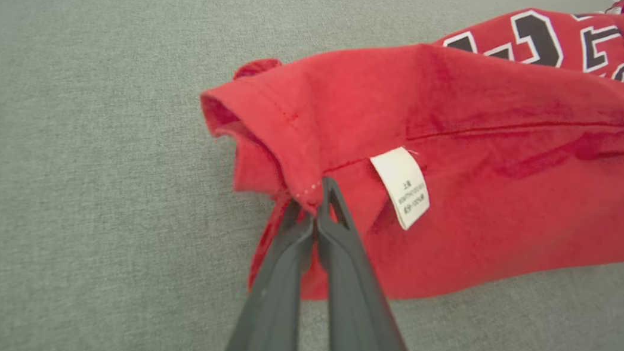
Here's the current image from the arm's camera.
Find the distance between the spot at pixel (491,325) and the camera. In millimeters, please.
145
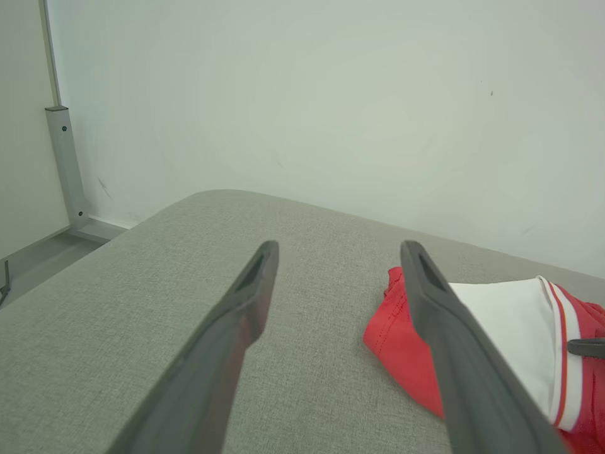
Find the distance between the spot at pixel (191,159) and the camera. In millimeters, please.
715
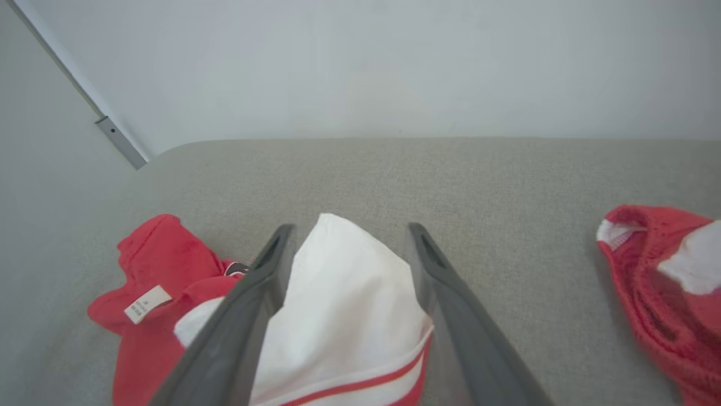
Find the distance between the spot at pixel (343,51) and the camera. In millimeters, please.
492
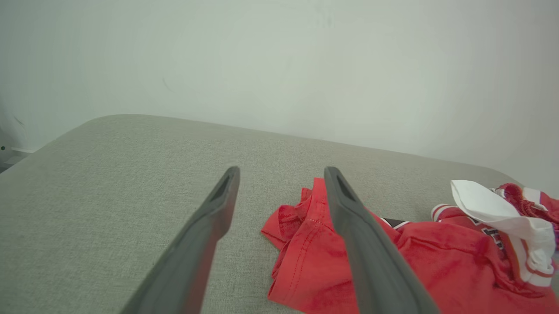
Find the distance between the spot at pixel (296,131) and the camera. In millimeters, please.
628
